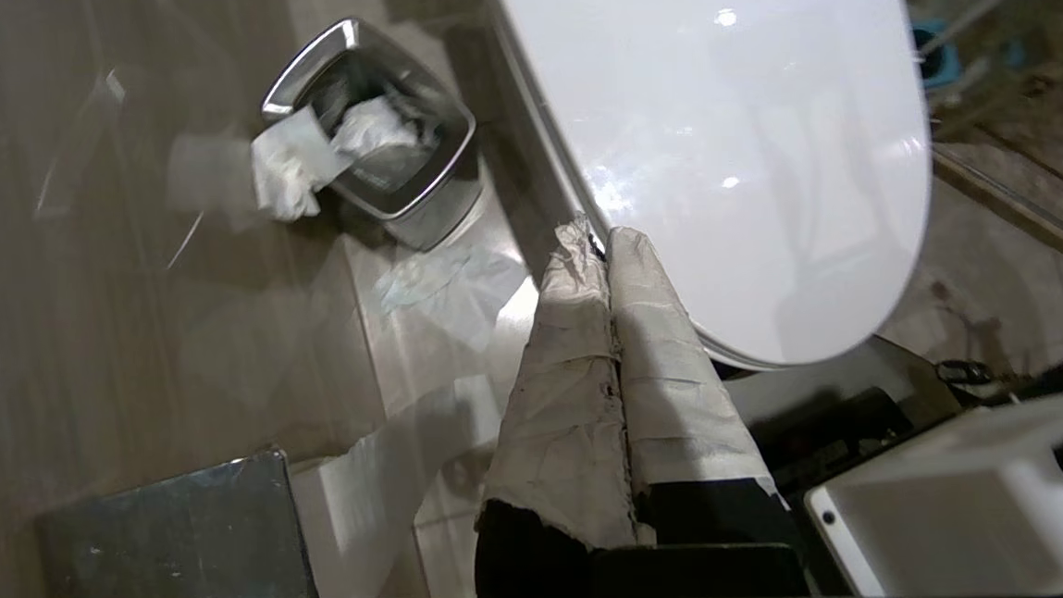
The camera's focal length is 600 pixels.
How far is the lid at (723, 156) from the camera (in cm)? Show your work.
Real size ≈ 35.8 cm
Endpoints: (561, 156), (932, 156)
Size in pixels = 932 - 561 = 371 px
Distance = focal length · real size / size in pixels = 600 · 35.8 / 371 = 57.9 cm
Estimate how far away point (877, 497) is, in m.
0.485
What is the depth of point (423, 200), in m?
0.700
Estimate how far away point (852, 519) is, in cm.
51.2
